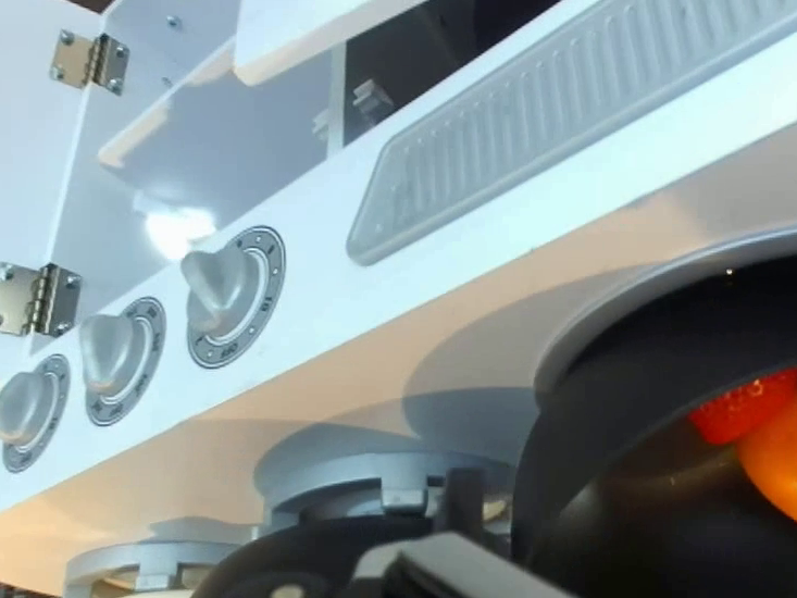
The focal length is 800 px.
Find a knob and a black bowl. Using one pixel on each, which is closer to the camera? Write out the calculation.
Knob: pixel (20, 409), depth ~ 37.1 cm
Black bowl: pixel (614, 447), depth ~ 21.6 cm
Compare the depths: 21.6 < 37.1
Answer: black bowl
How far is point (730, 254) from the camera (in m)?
0.219
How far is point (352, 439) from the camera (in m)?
0.314
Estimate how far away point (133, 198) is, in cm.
51.5
